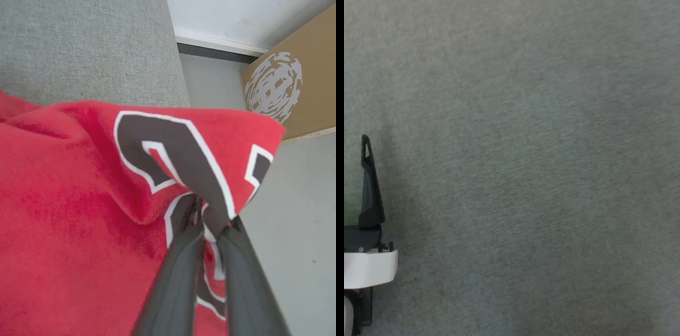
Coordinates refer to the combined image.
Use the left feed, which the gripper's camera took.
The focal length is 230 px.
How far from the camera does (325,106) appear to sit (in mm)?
429

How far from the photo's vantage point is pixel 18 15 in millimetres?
154

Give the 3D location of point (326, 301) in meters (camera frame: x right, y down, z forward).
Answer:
(0.519, 0.447, 0.669)

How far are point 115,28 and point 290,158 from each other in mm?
657

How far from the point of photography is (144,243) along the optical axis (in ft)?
0.470

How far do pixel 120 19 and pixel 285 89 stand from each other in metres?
0.464

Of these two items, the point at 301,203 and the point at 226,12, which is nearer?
the point at 226,12

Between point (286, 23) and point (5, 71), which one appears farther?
point (286, 23)

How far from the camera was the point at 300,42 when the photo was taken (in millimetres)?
459

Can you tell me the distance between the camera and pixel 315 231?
2.238ft

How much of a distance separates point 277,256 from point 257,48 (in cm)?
59.8

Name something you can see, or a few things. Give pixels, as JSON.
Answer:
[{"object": "garment", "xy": [31, 196]}]

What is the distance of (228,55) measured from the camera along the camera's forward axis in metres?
0.612

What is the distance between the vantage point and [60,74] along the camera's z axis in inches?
6.24

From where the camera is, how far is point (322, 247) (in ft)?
2.247

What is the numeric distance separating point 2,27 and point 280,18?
1.820 ft

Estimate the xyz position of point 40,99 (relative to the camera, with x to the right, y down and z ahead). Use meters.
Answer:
(-0.076, -0.041, 0.152)

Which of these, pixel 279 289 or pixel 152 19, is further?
pixel 279 289
